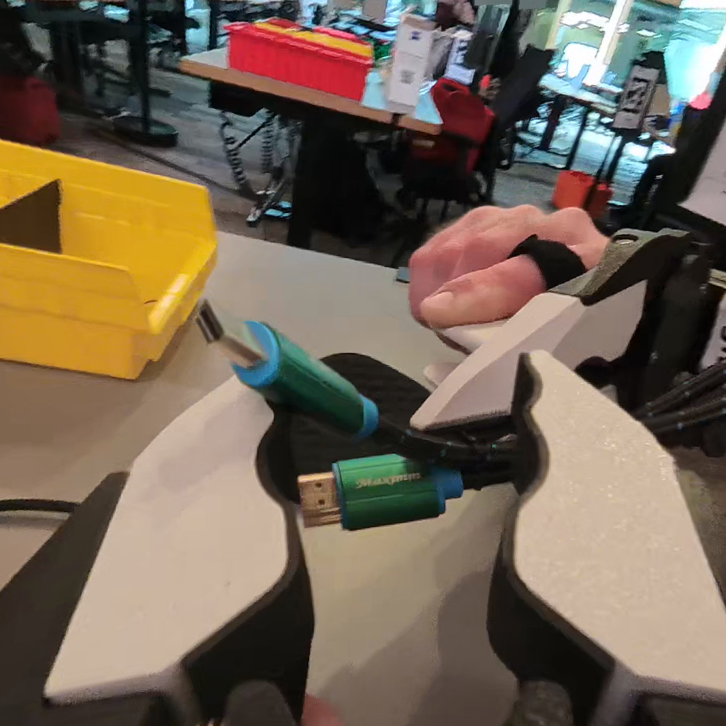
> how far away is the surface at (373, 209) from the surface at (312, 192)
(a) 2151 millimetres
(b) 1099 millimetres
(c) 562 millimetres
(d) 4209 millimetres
(b) 1099 millimetres
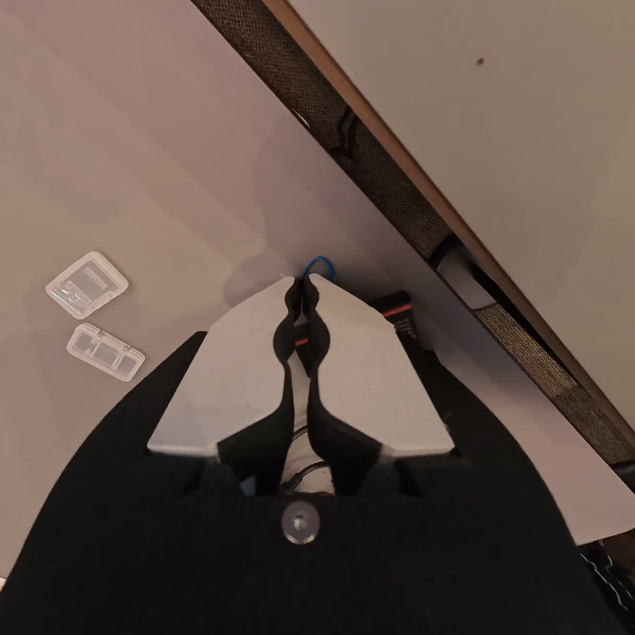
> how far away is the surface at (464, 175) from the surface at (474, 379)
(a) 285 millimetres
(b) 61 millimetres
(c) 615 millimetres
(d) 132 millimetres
(d) 132 millimetres
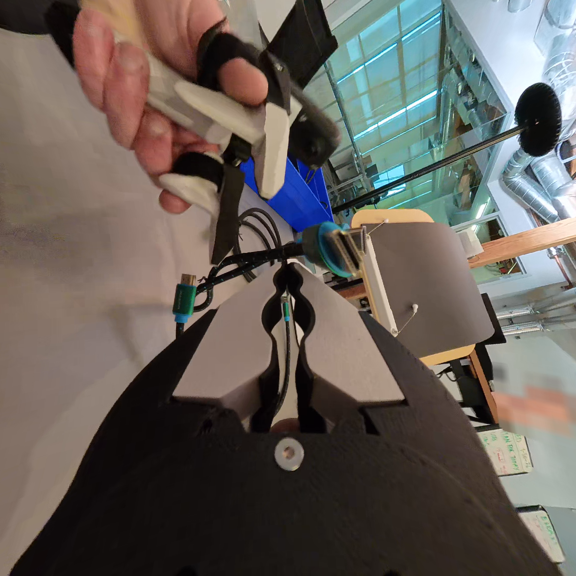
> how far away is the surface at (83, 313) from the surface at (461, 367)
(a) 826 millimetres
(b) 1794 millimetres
(b) 1794 millimetres
